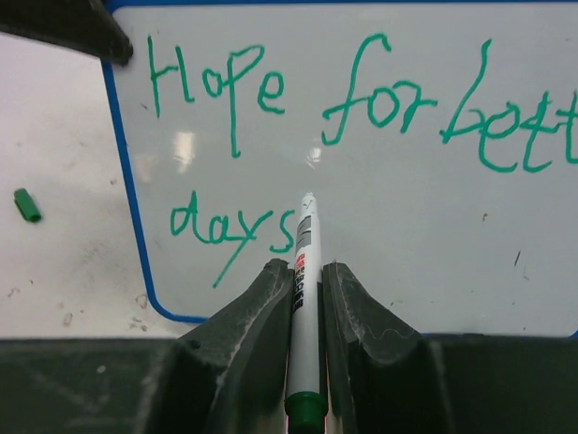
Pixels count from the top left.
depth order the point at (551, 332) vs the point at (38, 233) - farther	the point at (38, 233)
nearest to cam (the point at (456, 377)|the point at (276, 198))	the point at (456, 377)
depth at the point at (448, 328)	0.263m
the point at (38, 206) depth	0.407m
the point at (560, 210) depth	0.218m
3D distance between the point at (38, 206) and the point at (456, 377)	0.456m
